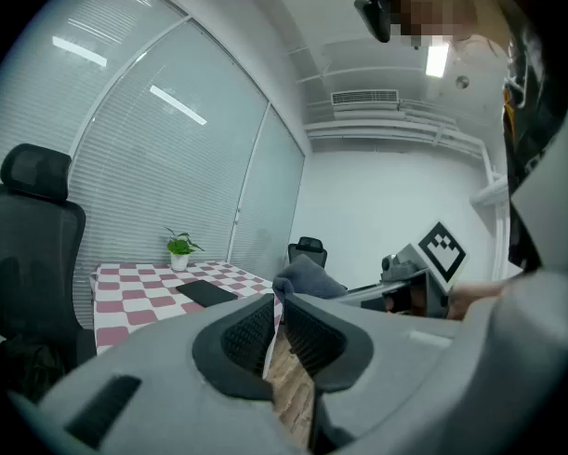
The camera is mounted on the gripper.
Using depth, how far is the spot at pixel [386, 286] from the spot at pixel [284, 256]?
~1.89 metres
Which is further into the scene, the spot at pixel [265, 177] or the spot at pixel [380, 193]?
the spot at pixel [380, 193]
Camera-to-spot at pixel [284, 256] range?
~1.98 metres
